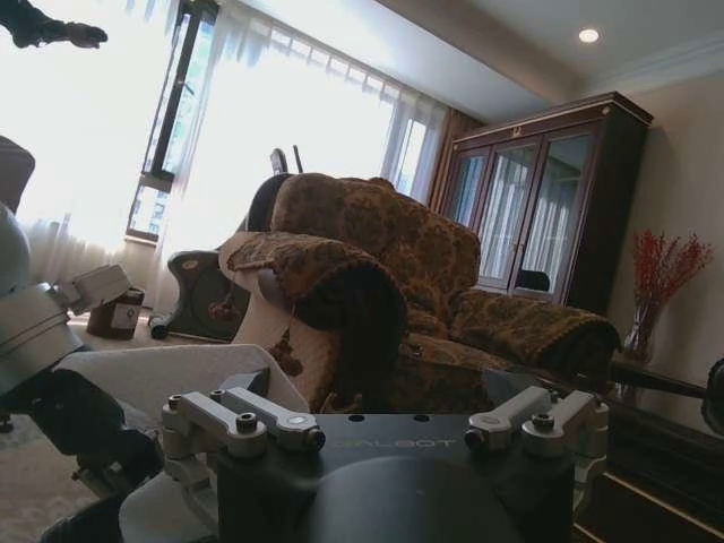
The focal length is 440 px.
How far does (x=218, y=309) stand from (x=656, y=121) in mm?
3010

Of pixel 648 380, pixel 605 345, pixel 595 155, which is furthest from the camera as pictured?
pixel 595 155

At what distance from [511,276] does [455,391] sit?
2154mm

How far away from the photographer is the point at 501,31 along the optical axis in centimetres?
308.6

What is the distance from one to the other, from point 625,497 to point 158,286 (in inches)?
124.39

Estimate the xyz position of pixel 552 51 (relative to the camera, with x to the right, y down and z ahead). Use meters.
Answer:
(1.415, -1.610, 3.166)

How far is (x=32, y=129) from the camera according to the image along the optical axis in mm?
2842

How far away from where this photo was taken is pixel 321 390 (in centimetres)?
109.1

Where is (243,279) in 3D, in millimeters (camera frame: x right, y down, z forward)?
(-340, 17, 1341)

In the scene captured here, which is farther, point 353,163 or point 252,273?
point 353,163

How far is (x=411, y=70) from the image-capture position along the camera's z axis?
3.55m

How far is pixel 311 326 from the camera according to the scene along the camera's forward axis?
105.2 centimetres

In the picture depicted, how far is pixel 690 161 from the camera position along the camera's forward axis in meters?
2.63

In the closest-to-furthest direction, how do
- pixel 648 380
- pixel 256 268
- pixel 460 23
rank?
1. pixel 256 268
2. pixel 648 380
3. pixel 460 23

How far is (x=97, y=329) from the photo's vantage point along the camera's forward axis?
2.22m

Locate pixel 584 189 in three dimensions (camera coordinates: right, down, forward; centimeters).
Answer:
(141.9, -53.0, 274.2)

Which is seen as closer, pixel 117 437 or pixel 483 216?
pixel 117 437

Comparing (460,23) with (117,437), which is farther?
(460,23)

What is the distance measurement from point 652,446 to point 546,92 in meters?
3.45

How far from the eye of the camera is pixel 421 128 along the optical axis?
4016mm

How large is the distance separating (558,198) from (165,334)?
2592mm

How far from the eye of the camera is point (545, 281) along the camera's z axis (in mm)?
2894

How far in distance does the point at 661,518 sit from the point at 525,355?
88.2cm
